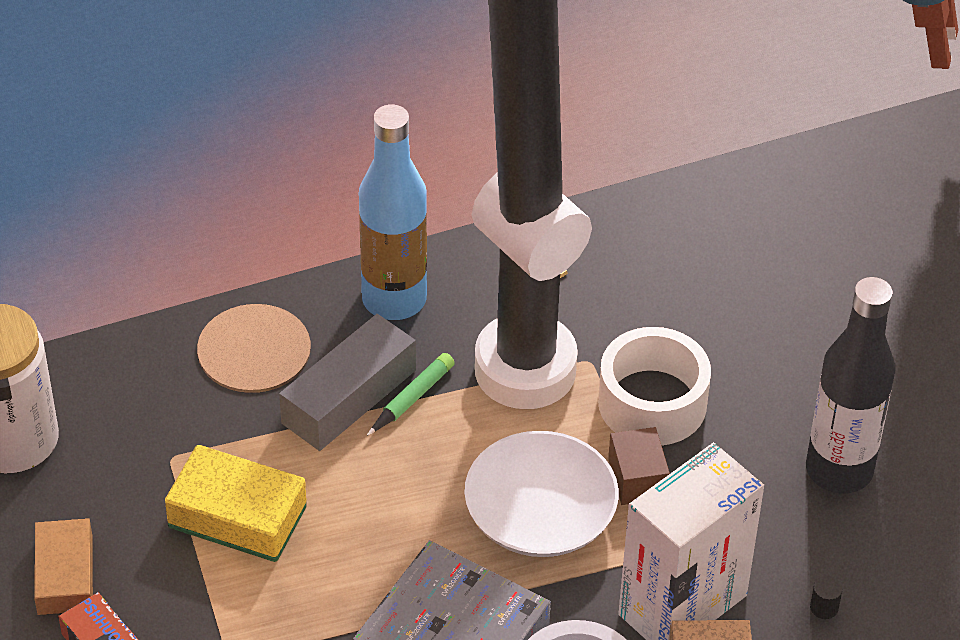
> Quick one: depth of the marker at x=413, y=391? A rough figure will do.
About 2.3 metres
> More than 5 metres between the camera and the cap at x=826, y=597?
No
> What's the distance from my viewpoint to the bottle at x=393, y=222? A rough figure will do.
About 2.3 metres
> Which of the spot at x=748, y=521 and the spot at x=751, y=289 is at the front, depth-wise?
The spot at x=748, y=521
> How far is the bowl at x=541, y=493 from where the picture was taken? A rough figure will do.
About 2.2 metres
> Which is closest to the camera between the spot at x=311, y=244 and the spot at x=294, y=504?
The spot at x=294, y=504
> Work out how far the spot at x=312, y=399 is from the camera's viewpoint. A rough figure will do.
About 2.3 metres
> how far away is the spot at x=15, y=315 from the camera in this shot
A rough figure will do.
About 2.2 metres
